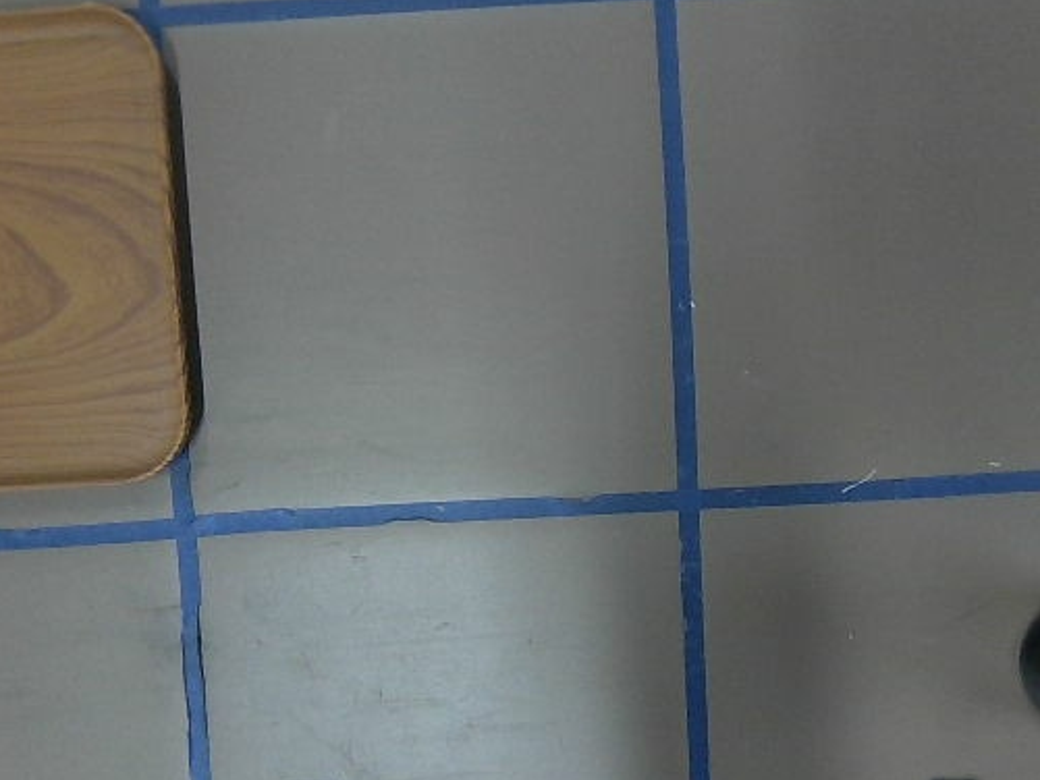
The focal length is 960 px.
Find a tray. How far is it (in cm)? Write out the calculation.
Position in the image: (7, 249)
Endpoints: (16, 13), (43, 483)
Apparent span = √((43 − 16)² + (483 − 13)²) = 471 px
Physical span ≈ 22.1 cm
Depth = focal length × physical span / apparent span = 960 × 22.1 / 471 = 45.0 cm
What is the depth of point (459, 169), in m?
0.45
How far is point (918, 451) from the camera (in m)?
0.46
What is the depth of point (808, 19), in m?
0.45
